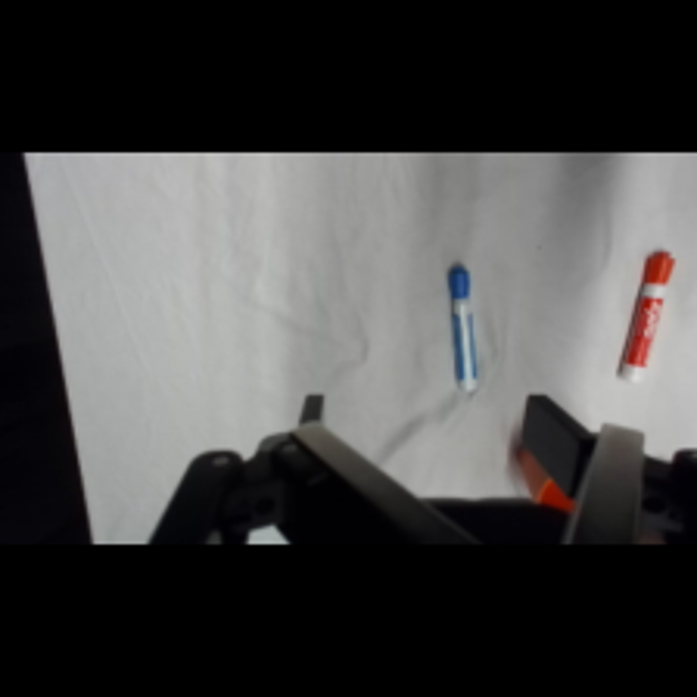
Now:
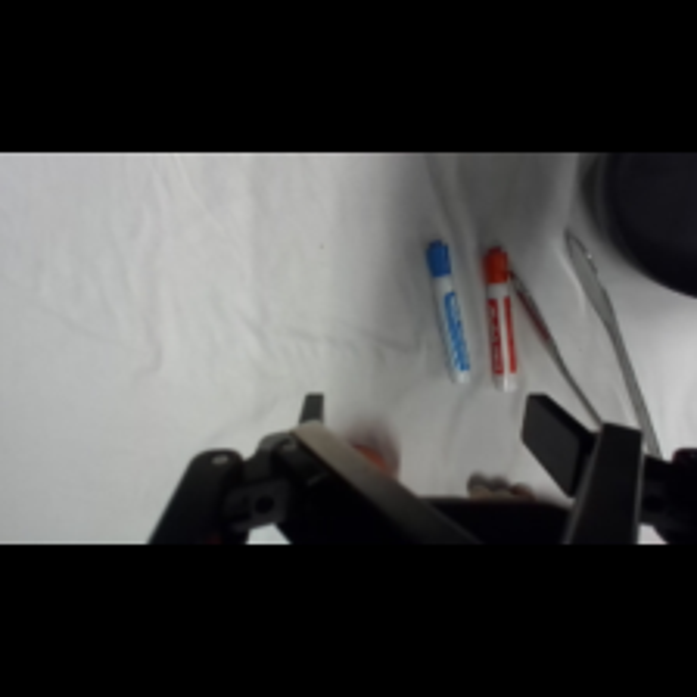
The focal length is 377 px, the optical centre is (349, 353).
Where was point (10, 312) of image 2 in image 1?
[218, 304]
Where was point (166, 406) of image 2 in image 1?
[362, 391]
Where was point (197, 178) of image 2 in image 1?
[423, 181]
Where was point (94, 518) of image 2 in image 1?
hidden
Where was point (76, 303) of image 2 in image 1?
[285, 296]
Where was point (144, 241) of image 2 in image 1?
[362, 239]
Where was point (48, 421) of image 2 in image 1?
[242, 405]
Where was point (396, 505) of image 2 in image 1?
on the gripper
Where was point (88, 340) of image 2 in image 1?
[293, 330]
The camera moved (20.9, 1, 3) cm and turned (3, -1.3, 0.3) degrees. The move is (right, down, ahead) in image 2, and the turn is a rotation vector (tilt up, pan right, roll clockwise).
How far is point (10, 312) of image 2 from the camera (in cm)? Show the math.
In image 1: (218, 304)
Lens distortion: small
Without the rotation = (218, 304) rotated by (-3, 1.3, -0.3) degrees = (228, 325)
Parallax in x = 228 - 10 = 218 px
Pixels from centre = 228 - 349 = -121 px
Depth = (focal length * move right - pixels from centre * move ahead) / parallax = (377 * 20.9 - (-121) * 3) / 218 = (7879.3 - (-363)) / 218 = 8242.3 / 218 = 37.8 cm
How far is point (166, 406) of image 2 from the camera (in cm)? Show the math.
In image 1: (362, 391)
Lens distortion: small
Without the rotation = (362, 391) rotated by (-3, 1.3, -0.3) degrees = (371, 411)
Parallax in x = 371 - 166 = 205 px
Pixels from centre = 371 - 349 = 22 px
Depth = (focal length * move right - pixels from centre * move ahead) / parallax = (377 * 20.9 - 22 * 3) / 205 = (7879.3 - 66) / 205 = 7813.3 / 205 = 38.1 cm
